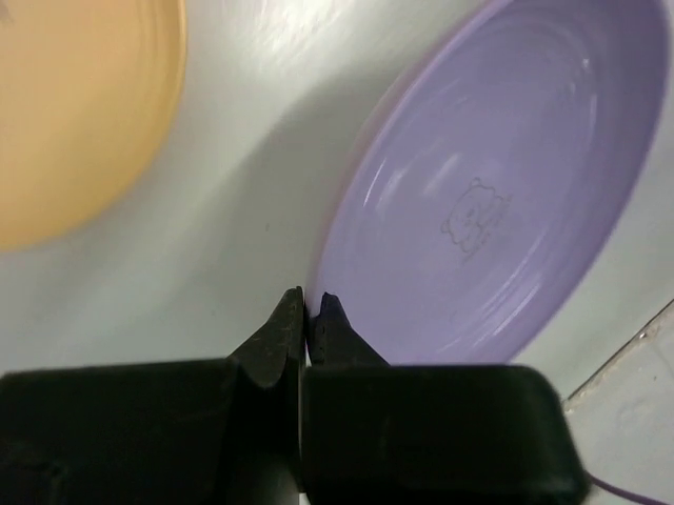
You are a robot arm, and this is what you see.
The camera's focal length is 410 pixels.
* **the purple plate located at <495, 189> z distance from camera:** 18.6 centimetres
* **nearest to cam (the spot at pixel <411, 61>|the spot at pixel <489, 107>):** The spot at pixel <489, 107>
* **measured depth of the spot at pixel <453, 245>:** 19.0 centimetres
